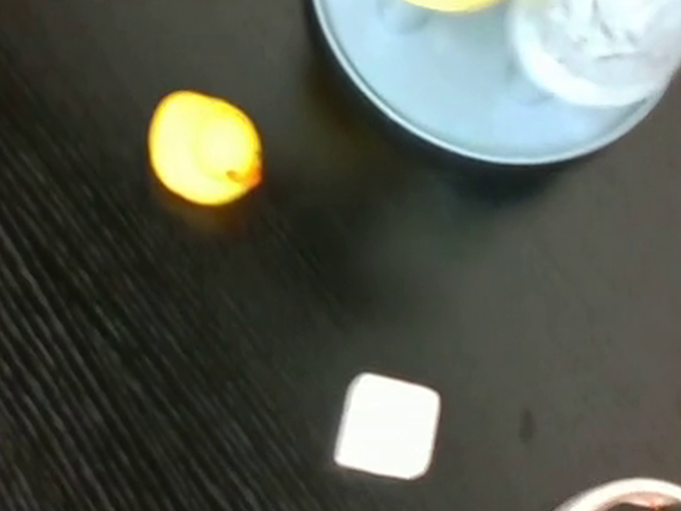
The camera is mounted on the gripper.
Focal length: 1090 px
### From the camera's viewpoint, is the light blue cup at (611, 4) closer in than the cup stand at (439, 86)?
yes

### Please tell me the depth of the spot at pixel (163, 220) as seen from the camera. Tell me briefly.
Close to 0.505 metres.

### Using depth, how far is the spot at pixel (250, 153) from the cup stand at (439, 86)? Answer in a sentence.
My estimate is 0.121 metres.

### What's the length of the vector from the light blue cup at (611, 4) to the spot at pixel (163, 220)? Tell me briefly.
Straight line: 0.215 metres.

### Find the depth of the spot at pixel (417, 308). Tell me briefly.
Close to 0.519 metres.

